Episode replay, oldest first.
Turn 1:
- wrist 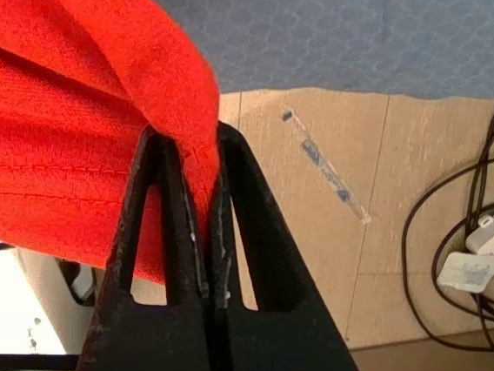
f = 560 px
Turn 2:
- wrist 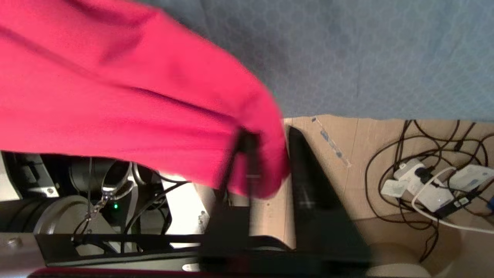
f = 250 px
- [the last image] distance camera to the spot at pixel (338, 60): 14.2cm
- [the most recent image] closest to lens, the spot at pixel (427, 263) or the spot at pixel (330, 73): the spot at pixel (330, 73)
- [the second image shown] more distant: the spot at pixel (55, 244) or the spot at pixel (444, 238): the spot at pixel (444, 238)
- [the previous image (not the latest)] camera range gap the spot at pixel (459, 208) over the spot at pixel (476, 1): 61.7cm
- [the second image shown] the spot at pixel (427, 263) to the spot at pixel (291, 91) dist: 103.9cm
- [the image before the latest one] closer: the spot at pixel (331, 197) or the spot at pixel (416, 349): the spot at pixel (331, 197)
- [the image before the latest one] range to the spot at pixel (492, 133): 73.6cm
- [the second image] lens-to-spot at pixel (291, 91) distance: 16.1cm
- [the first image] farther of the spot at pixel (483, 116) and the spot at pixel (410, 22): the spot at pixel (483, 116)
